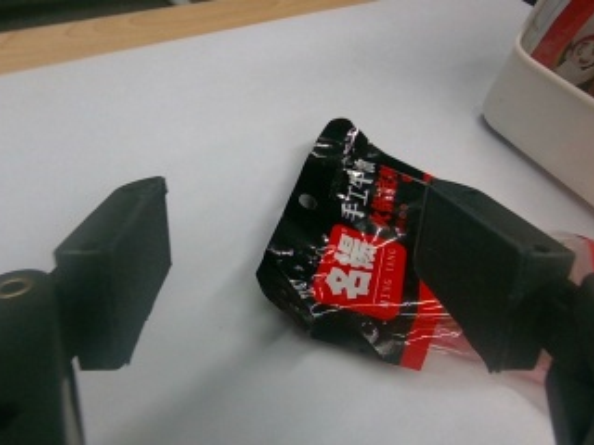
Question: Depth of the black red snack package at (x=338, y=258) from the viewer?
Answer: Around 6.4 in

